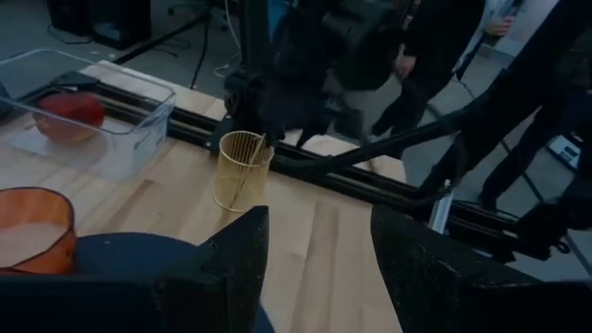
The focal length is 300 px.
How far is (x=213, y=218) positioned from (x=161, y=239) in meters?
0.080

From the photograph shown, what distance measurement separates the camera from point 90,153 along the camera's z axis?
0.441 metres

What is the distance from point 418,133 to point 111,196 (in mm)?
484

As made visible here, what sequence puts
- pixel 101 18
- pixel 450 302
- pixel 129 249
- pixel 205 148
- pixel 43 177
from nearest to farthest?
pixel 450 302, pixel 129 249, pixel 43 177, pixel 205 148, pixel 101 18

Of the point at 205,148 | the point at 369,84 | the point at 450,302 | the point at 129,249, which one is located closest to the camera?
the point at 450,302

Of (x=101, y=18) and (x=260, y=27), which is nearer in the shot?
(x=260, y=27)

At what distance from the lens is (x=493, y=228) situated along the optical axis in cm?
61.7

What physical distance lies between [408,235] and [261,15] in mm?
461

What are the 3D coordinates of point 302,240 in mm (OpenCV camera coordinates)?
(6, 113, 478)

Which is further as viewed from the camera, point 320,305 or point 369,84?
point 320,305

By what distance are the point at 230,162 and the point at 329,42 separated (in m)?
0.220

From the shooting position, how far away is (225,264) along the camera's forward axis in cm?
6.3

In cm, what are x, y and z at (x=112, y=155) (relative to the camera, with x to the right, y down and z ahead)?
(-27.3, -1.9, 43.7)

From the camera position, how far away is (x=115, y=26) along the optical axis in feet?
7.956

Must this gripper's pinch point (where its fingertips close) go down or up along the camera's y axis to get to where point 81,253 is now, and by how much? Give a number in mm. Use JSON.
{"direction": "down", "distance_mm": 85}

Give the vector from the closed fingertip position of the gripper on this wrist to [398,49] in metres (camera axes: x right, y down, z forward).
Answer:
(0.084, -0.131, 0.170)

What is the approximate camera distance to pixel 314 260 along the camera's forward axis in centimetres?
45.6

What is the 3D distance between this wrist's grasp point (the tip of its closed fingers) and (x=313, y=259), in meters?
0.366

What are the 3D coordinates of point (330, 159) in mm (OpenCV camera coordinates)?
(60, -17, 551)

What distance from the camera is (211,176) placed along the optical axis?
1.727 ft

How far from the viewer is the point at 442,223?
0.523 meters

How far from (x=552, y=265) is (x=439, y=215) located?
2171 millimetres

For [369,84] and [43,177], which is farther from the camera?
[43,177]

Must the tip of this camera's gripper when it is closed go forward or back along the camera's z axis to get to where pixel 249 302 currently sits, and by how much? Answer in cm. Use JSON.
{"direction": "back", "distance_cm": 3.1}

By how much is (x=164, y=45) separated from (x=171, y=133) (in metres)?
2.636

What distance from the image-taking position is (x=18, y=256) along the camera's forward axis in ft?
0.903

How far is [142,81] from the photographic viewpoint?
660 millimetres
